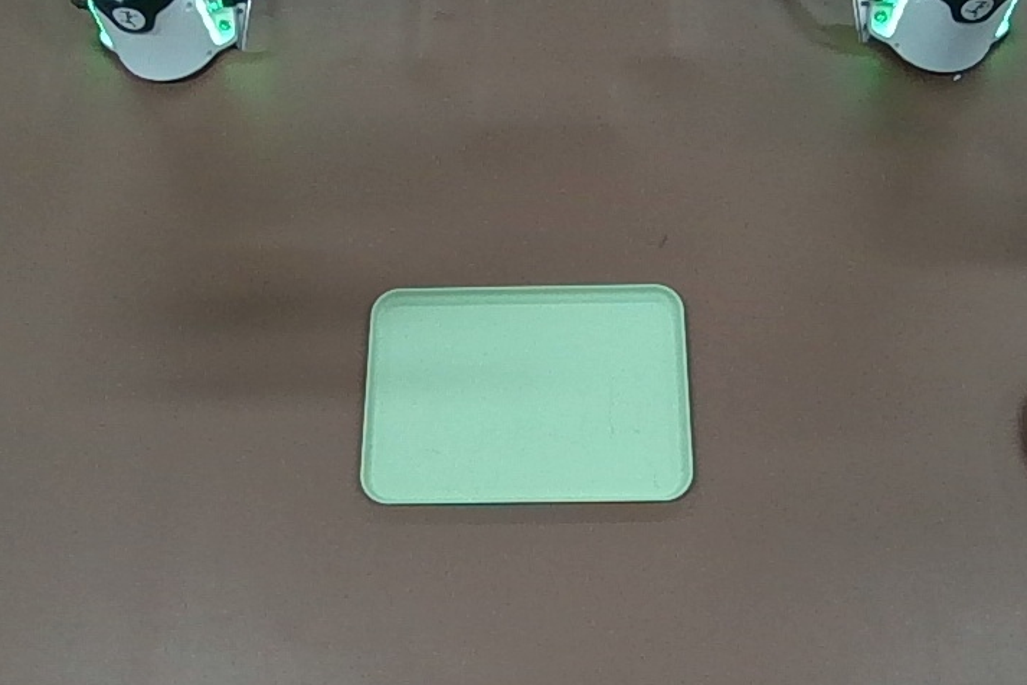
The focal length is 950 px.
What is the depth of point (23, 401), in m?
1.14
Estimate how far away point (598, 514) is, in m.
1.08
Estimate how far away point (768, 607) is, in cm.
104.0
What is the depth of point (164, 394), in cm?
114.6
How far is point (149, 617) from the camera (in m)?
1.05
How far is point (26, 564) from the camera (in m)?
1.07
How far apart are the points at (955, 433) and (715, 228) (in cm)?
37.9
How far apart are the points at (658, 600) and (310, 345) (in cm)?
51.6
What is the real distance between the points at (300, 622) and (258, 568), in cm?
7.9
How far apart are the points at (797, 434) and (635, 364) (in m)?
0.20
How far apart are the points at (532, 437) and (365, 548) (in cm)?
22.8
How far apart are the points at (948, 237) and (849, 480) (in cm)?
35.3
